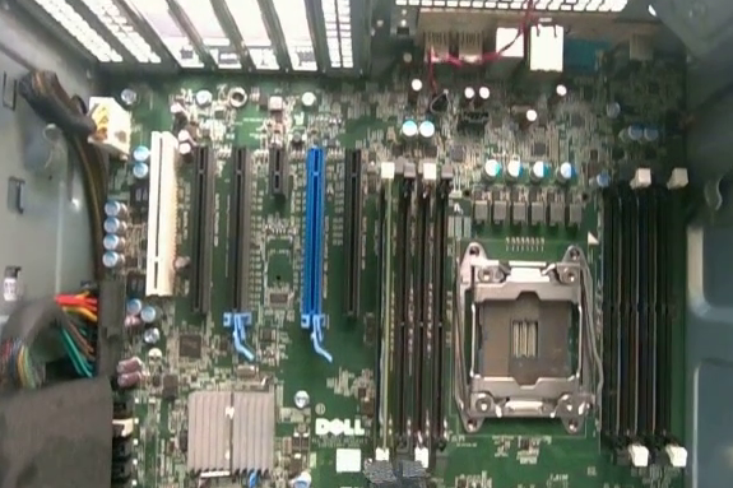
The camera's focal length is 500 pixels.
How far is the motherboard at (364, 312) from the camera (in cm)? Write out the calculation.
True size ~ 30.5 cm
Edges: (126, 317), (682, 306)
Size in pixels = sqrt((682 - 126)**2 + (317 - 306)**2) = 556 px
Distance from the camera = focal length * true size / size in pixels = 500 * 30.5 / 556 = 27.4 cm
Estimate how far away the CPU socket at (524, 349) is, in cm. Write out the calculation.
True size ~ 8.5 cm
Edges: (524, 261), (524, 417)
Size in pixels = 417 - 261 = 156 px
Distance from the camera = focal length * true size / size in pixels = 500 * 8.5 / 156 = 27.2 cm
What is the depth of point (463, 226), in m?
0.279
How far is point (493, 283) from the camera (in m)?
0.274
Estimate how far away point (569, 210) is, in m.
0.276
